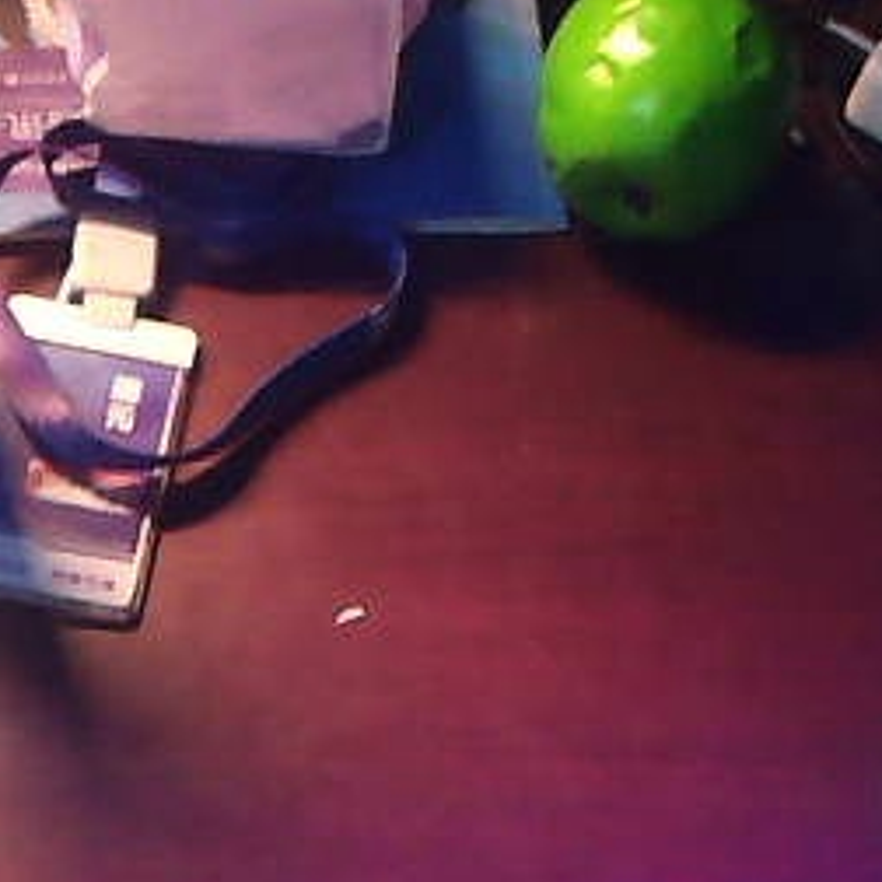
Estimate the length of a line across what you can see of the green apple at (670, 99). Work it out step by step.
Physical size ~ 7.8 cm
Edges: (540, 99), (792, 99)
Apparent size = 792 - 540 = 252 px
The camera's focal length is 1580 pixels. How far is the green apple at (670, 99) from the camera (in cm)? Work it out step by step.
Depth = focal length * physical size / apparent size = 1580 * 7.8 / 252 = 48.9 cm
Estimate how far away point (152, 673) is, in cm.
45.5
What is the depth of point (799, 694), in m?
0.468
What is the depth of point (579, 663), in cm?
46.7
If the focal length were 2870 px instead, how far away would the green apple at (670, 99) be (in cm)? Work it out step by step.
Depth = focal length * physical size / apparent size = 2870 * 7.8 / 252 = 88.8 cm
